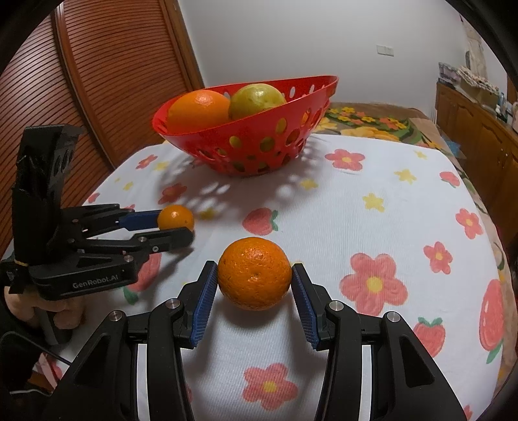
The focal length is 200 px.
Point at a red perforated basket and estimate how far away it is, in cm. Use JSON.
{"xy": [258, 143], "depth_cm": 17.4}
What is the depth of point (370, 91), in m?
1.437
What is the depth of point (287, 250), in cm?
16.4
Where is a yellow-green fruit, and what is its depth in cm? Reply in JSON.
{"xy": [254, 98], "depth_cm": 14.7}
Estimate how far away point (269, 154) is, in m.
0.199
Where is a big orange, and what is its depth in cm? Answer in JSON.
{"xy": [254, 271], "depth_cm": 10.6}
